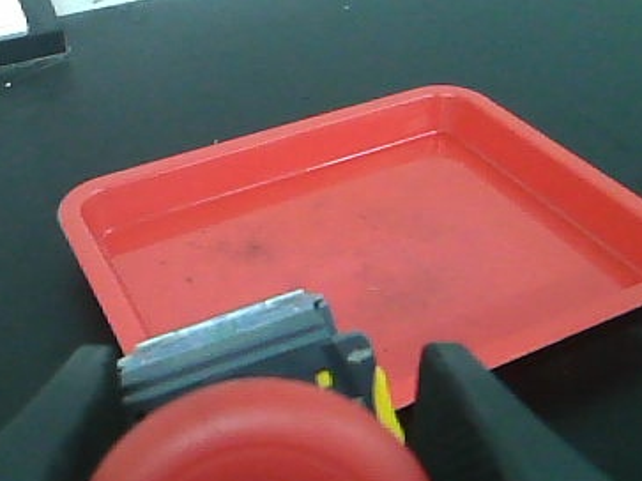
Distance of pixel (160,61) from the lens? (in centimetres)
79.7 centimetres.
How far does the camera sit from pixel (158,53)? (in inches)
31.9 inches.
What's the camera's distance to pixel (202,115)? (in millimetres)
717 millimetres.
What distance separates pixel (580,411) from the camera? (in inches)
18.4 inches.
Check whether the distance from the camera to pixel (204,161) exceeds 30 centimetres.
Yes.
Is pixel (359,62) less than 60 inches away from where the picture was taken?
Yes.
